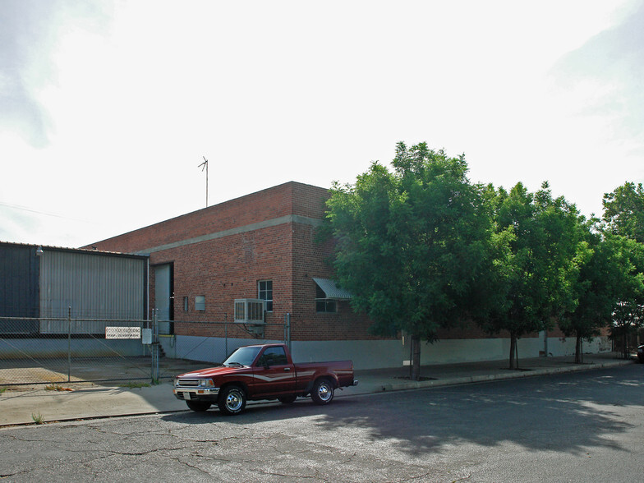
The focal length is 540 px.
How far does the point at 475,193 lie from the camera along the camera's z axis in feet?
58.8

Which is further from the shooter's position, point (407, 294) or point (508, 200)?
point (508, 200)

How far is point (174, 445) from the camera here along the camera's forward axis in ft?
28.1

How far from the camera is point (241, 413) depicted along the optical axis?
1196 cm

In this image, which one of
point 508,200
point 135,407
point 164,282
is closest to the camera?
point 135,407

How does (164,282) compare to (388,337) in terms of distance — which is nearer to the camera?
(388,337)

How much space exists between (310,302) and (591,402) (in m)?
10.3

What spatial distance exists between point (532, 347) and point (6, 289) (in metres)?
29.8

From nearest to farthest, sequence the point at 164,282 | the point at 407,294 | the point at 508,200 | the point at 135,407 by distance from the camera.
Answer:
the point at 135,407, the point at 407,294, the point at 508,200, the point at 164,282

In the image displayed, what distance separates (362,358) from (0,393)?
13077mm

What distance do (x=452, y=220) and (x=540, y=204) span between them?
29.4ft

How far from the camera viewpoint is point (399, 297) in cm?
1777

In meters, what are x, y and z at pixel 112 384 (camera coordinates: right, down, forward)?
(-6.31, 4.30, 16.36)

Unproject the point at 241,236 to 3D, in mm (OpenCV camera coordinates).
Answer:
(-3484, -194, 23279)

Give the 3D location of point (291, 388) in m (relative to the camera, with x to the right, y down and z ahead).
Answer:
(-0.73, 3.52, 12.86)

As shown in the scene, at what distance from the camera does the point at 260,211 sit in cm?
2230

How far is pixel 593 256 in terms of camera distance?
1119 inches

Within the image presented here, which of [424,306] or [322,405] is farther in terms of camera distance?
[424,306]

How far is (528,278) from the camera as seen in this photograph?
22.1m

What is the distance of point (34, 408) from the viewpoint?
40.1 feet

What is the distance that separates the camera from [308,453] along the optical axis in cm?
800

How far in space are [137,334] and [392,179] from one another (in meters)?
9.44

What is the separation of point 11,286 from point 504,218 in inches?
863
